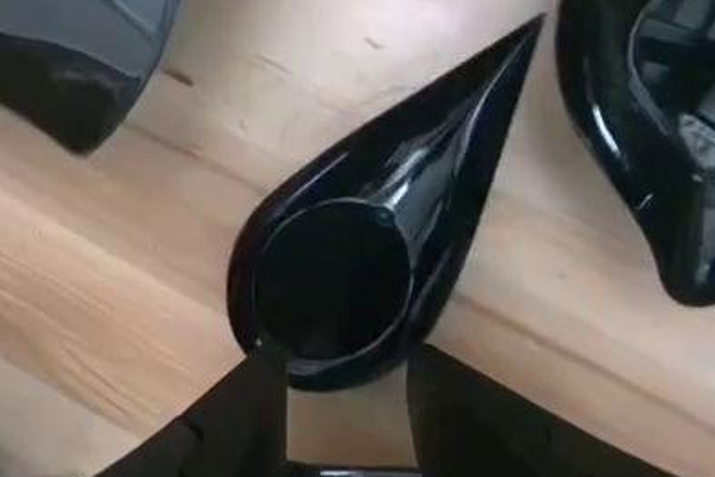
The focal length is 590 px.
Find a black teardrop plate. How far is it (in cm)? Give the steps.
Location: (353, 243)
Endpoints: (346, 137), (464, 255)
Span in the image = √((464 - 346)² + (255 - 137)²) = 167 px
Actual span ≈ 3.6 cm
Depth = focal length · actual span / span in the image = 590 · 3.6 / 167 = 12.7 cm
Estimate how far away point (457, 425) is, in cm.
8.1
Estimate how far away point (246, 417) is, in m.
0.07
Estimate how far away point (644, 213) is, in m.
0.11
